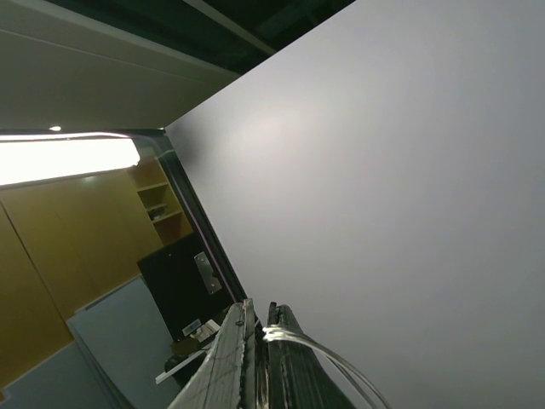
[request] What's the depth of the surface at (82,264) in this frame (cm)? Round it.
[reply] The surface at (82,264) appears at a camera distance of 331 cm.
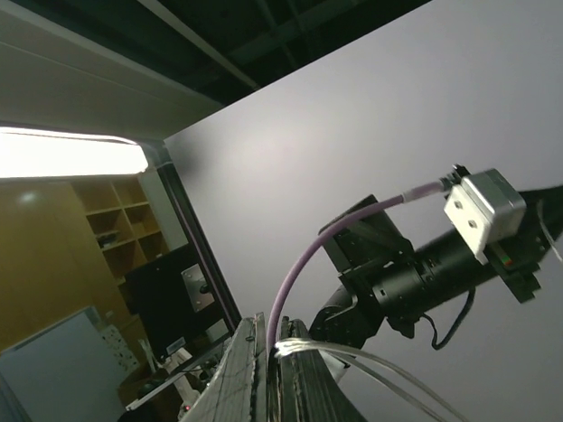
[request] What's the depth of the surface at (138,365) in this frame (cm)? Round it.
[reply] The surface at (138,365) appears at a camera distance of 364 cm.
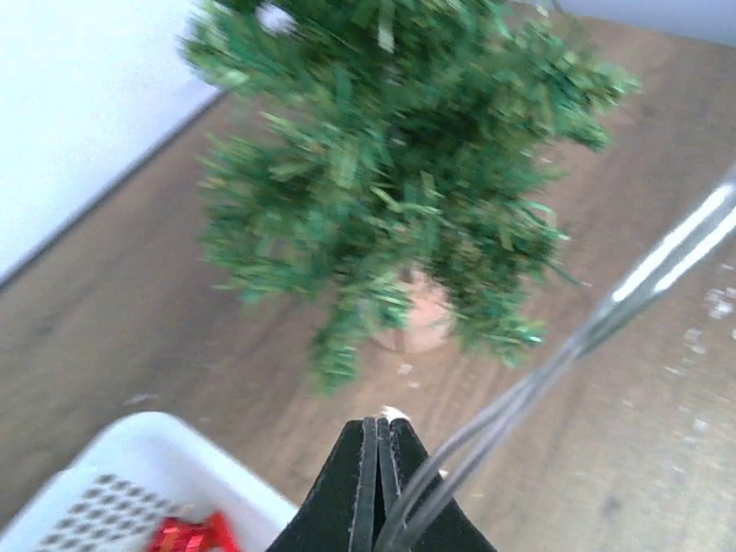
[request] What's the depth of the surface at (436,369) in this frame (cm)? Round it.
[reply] The surface at (436,369) appears at a camera distance of 41 cm.
